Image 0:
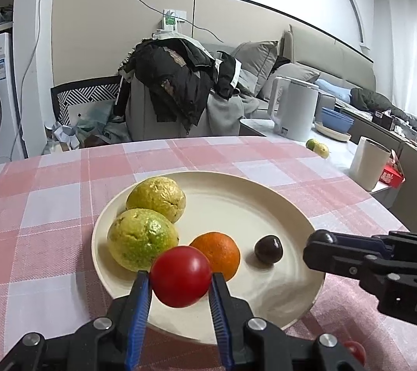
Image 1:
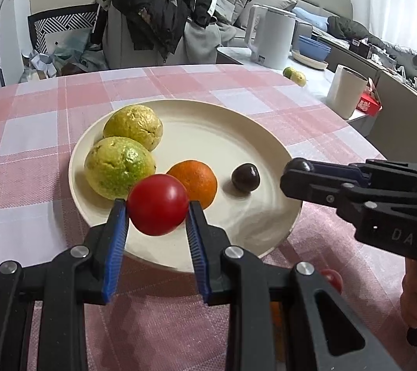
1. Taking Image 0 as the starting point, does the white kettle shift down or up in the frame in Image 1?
up
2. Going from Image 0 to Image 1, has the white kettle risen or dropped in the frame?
risen
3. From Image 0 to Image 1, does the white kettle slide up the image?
yes
